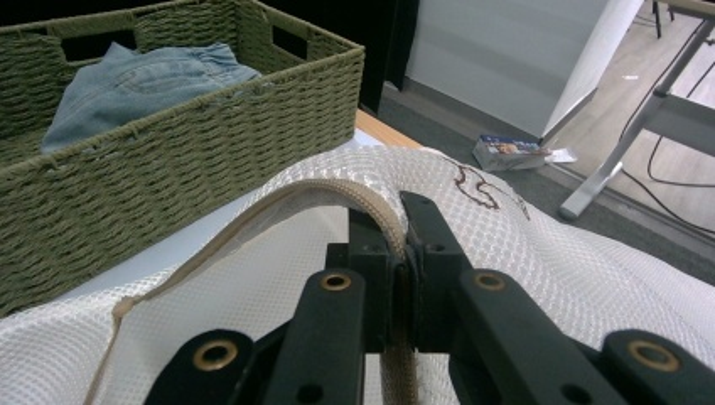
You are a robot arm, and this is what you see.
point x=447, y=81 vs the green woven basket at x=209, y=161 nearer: the green woven basket at x=209, y=161
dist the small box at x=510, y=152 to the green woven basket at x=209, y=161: 1379 millimeters
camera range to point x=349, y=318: 61 millimeters
